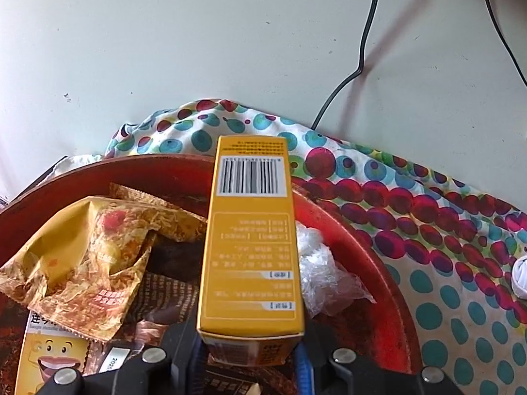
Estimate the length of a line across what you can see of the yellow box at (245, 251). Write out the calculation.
Actual size ≈ 2.9 cm
Endpoints: (204, 251), (297, 251)
Apparent size = 297 − 204 = 93 px
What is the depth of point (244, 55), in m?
0.328
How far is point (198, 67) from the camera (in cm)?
35.8
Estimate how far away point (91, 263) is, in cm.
15.5
